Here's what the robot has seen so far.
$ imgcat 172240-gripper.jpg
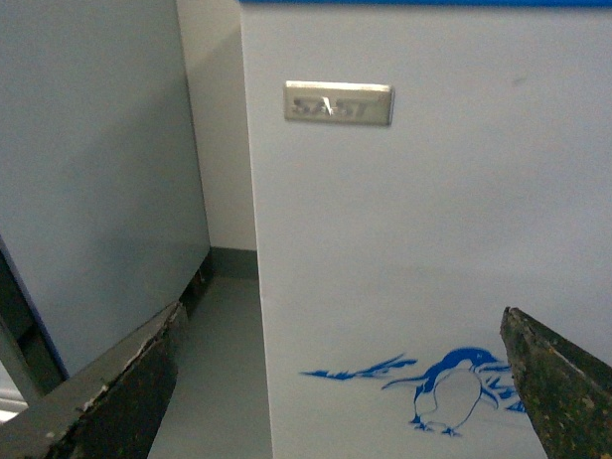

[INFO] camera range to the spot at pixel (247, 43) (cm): 25.2
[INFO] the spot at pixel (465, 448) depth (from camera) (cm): 40.5
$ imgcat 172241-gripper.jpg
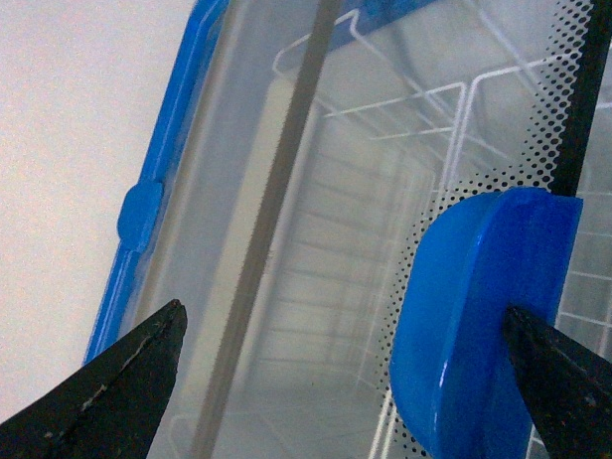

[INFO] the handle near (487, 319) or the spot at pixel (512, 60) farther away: spot at pixel (512, 60)
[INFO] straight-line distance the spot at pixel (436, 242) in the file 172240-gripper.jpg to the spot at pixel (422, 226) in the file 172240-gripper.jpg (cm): 1.8
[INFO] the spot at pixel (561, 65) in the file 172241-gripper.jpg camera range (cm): 11.8
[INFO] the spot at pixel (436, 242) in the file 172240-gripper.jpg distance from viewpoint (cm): 29.7
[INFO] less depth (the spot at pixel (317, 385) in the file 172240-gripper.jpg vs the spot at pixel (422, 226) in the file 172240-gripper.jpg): spot at pixel (422, 226) in the file 172240-gripper.jpg
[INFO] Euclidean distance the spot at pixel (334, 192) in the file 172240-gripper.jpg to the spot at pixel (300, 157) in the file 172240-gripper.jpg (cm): 3.5
